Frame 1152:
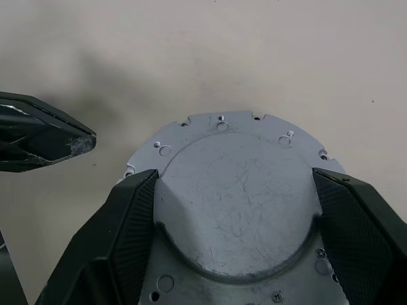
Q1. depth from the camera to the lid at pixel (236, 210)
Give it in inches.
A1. about 3.5 in

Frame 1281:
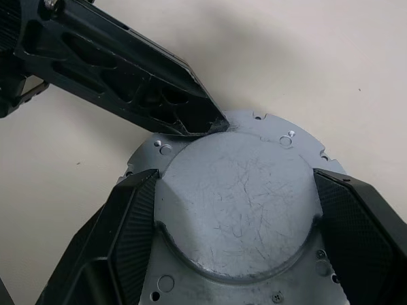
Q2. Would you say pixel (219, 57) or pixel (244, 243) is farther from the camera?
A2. pixel (219, 57)

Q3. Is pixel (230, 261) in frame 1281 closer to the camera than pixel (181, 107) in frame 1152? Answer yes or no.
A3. yes

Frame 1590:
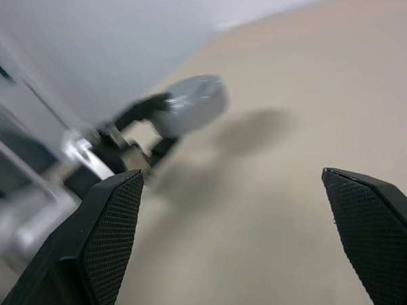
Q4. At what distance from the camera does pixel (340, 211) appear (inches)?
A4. about 3.6 in

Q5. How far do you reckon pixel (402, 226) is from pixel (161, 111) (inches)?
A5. about 9.5 in

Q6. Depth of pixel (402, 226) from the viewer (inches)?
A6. about 2.5 in

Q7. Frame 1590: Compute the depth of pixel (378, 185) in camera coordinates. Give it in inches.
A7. about 3.0 in

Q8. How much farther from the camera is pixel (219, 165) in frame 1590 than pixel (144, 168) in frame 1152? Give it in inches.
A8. 9.0 in

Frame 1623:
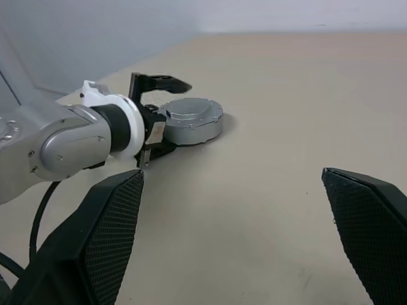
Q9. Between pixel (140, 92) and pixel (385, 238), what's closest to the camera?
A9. pixel (385, 238)

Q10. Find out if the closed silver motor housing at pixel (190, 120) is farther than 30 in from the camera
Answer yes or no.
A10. no

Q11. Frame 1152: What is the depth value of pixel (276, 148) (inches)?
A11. about 4.1 in

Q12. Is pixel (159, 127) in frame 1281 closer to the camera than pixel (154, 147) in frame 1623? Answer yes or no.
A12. yes

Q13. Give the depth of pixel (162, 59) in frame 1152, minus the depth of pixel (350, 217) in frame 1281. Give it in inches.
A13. 5.0 in

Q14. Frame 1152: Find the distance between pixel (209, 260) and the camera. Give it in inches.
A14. about 3.2 in

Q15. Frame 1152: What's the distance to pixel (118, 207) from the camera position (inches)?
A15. about 2.7 in

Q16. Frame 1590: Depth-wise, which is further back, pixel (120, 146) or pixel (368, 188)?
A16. pixel (120, 146)

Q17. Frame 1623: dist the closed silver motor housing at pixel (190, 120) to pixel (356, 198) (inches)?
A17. about 10.5 in

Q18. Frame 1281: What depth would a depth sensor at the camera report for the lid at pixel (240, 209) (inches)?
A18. about 3.6 in

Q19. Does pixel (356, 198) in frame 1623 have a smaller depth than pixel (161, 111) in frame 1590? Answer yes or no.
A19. yes

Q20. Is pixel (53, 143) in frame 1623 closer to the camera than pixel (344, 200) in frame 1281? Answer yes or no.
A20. no

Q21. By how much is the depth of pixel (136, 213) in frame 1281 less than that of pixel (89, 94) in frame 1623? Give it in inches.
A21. 8.1 in

